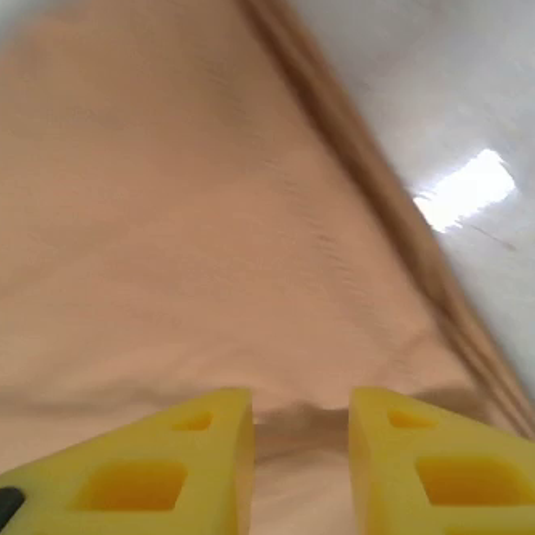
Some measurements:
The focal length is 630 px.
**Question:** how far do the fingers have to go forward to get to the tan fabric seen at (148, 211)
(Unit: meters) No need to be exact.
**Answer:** around 0.06 meters

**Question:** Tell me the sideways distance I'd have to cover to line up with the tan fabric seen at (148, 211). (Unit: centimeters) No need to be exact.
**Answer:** left 4 centimeters

